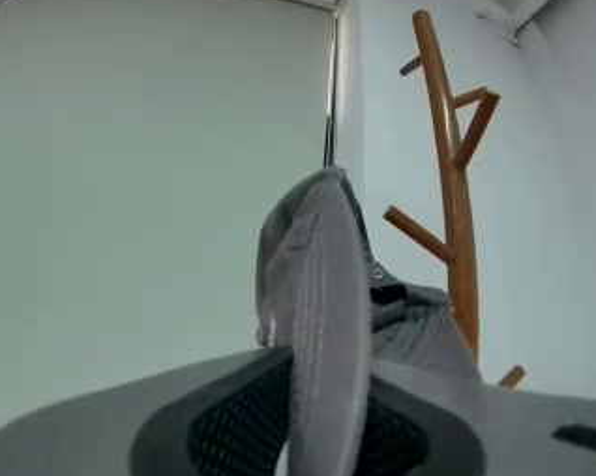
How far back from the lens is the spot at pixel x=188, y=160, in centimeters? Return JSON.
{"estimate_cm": 78.6}

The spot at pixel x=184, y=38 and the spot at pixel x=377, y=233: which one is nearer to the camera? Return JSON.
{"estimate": "spot at pixel x=377, y=233"}

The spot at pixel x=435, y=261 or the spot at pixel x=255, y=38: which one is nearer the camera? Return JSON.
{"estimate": "spot at pixel x=435, y=261"}

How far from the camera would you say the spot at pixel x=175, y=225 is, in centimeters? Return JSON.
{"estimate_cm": 74.7}

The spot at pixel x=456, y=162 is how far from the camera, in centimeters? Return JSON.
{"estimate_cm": 28.7}

